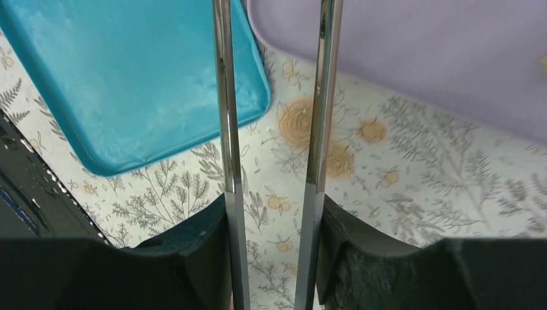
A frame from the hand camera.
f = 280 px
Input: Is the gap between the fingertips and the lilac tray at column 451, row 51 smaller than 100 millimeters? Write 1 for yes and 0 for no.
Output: 0
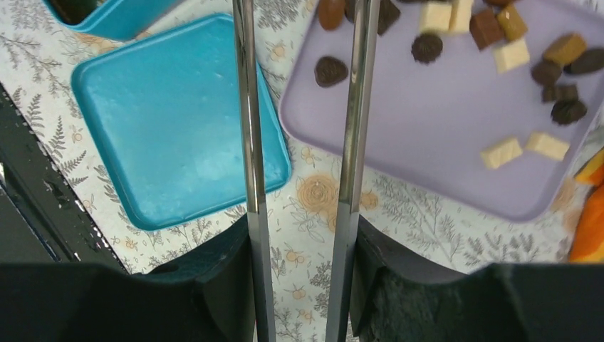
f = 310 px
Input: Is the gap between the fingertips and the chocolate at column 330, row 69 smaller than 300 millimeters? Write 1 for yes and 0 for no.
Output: 1
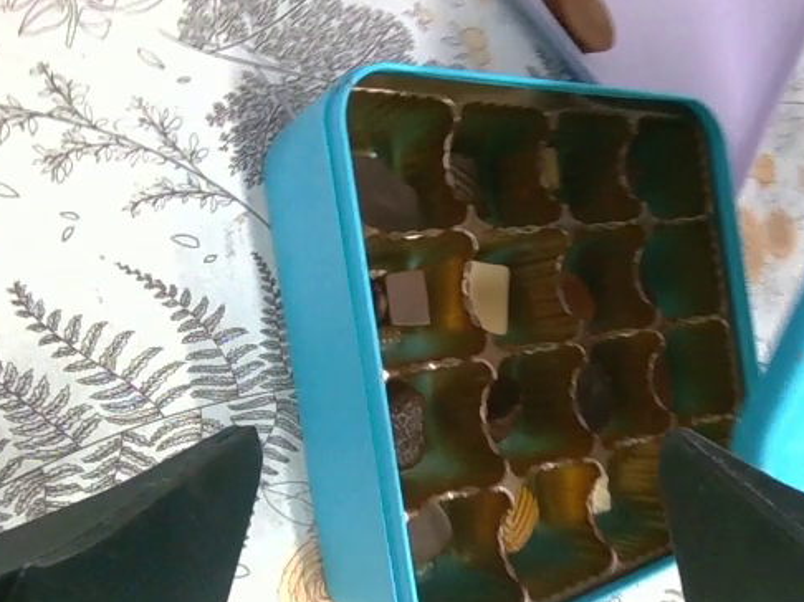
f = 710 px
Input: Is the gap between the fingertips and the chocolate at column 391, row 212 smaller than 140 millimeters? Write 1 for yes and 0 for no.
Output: 1
